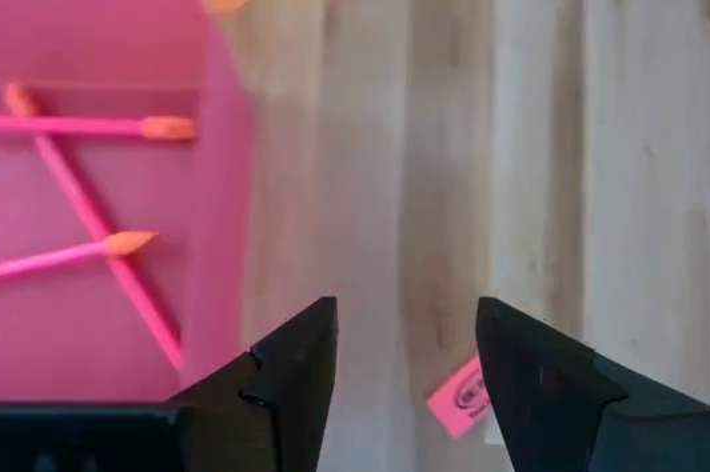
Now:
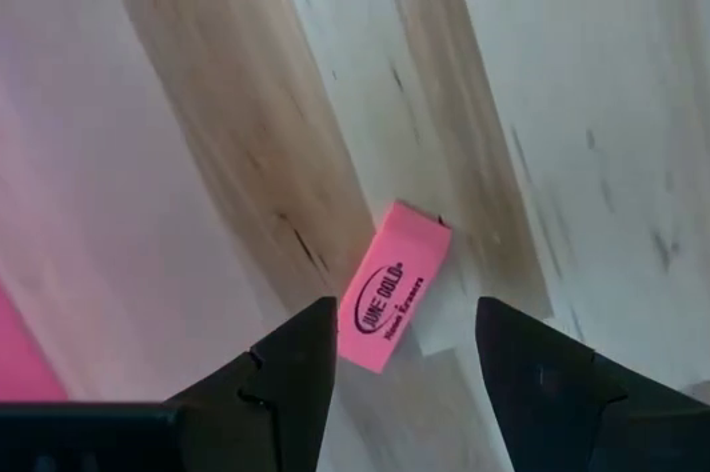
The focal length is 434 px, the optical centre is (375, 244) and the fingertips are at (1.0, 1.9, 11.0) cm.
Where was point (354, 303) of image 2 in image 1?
[457, 385]
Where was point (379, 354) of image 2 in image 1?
[462, 425]
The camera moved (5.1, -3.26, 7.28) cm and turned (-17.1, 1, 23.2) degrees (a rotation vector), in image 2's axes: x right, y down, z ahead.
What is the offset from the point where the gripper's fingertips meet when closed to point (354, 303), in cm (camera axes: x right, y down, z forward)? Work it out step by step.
Same point in image 1: (457, 385)
Lens distortion: small
With the camera's turn undone = (457, 385) rotated by (17.1, -1, -23.2) degrees = (468, 214)
Disparity in x = 468 - 354 = 114 px
Pixels from centre = 468 - 375 = 93 px
Depth = (focal length * move right - pixels from centre * move ahead) / disparity = (434 * 5.1 - 93 * 7.28) / 114 = (2213.4 - 677.04) / 114 = 1536.36 / 114 = 13.5 cm
Right of the camera = (x - centre x) * depth / focal length = (354 - 375) * 13.5 / 434 = -0.7 cm
Down from the camera = (y - centre y) * depth / focal length = (303 - 244) * 13.5 / 434 = 1.8 cm
Offset = (right, down, depth) - fingertips = (-0.7, 1.8, 13.5) - (1.0, 1.9, 11.0) = (-1.7, -0.1, 2.5) cm
Would closing now pinch that exact spot? no
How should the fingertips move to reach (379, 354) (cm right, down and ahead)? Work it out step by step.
Same point in image 1: (462, 425)
Lens distortion: small
With the camera's turn undone = (462, 425) rotated by (17.1, -1, -23.2) degrees = (484, 246)
Disparity in y = 246 - 354 = -108 px
Pixels from centre = 246 - 244 = 2 px
Depth = (focal length * move down - pixels from centre * move ahead) / disparity = (434 * (-3.26) - 2 * 7.28) / (-108) = (-1414.84 - 14.56) / (-108) = -1429.4 / (-108) = 13.2 cm
Right of the camera = (x - centre x) * depth / focal length = (379 - 375) * 13.2 / 434 = 0.1 cm
Down from the camera = (y - centre y) * depth / focal length = (354 - 244) * 13.2 / 434 = 3.3 cm
Offset = (right, down, depth) - fingertips = (0.1, 3.3, 13.2) - (1.0, 1.9, 11.0) = (-0.9, 1.4, 2.2) cm
Would closing now pinch that exact spot? no
